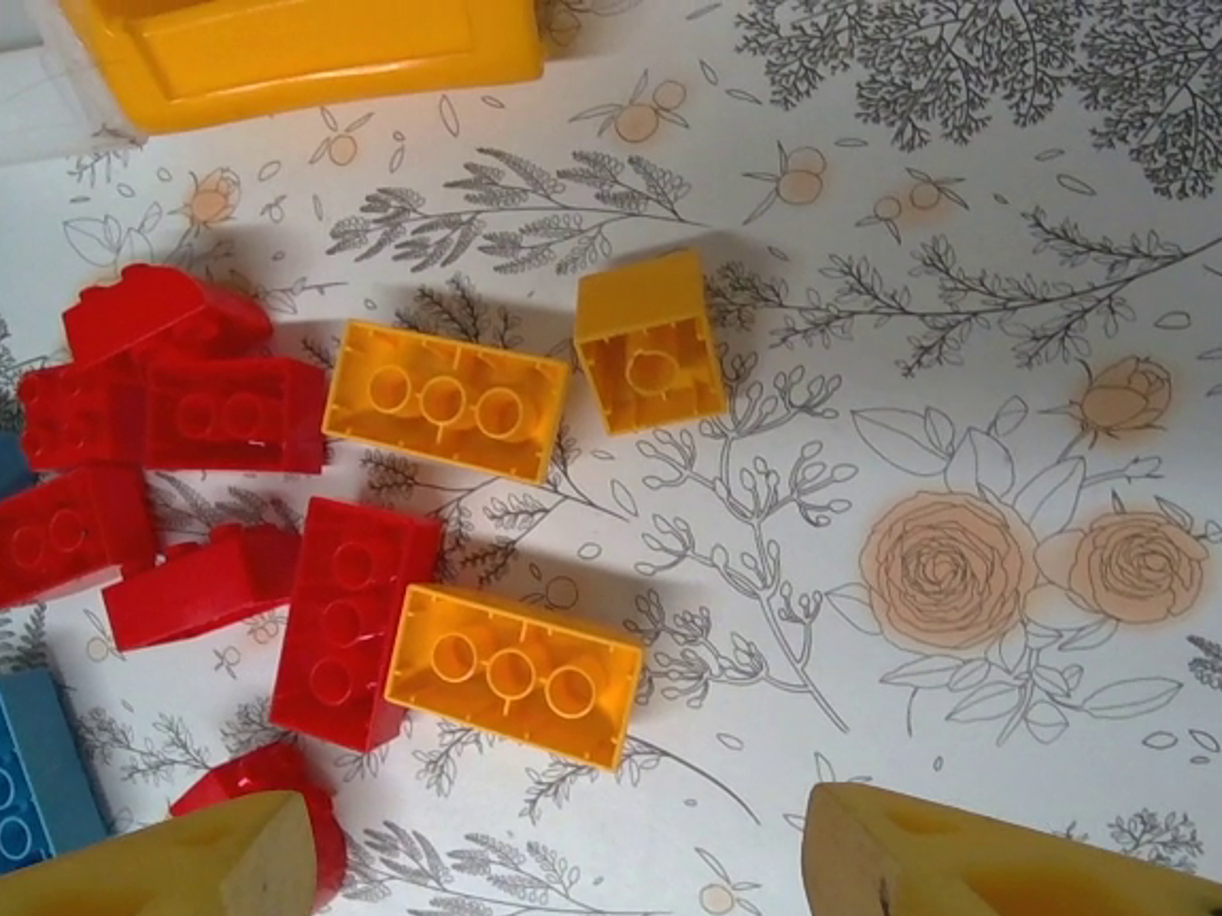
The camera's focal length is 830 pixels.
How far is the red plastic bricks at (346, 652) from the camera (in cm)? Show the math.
True size ≈ 6.4 cm
Opposite edges: (328, 740), (378, 509)
Apparent size = sqrt((378 - 328)^2 + (740 - 509)^2) = 236 px
Depth = focal length * true size / apparent size = 830 * 6.4 / 236 = 22.5 cm
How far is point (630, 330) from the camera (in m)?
0.194
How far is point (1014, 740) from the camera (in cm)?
19.8
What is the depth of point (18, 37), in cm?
28.1
